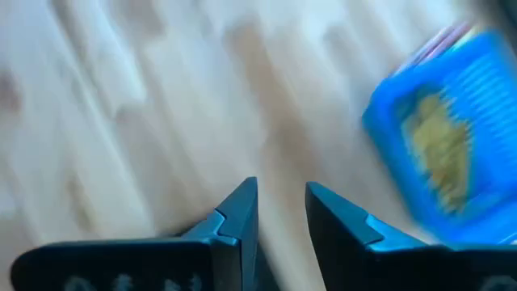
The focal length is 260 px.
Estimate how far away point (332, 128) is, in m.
0.255
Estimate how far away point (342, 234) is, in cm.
7.1
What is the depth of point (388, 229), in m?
0.067
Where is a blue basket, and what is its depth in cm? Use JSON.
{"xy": [471, 73], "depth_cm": 24.5}
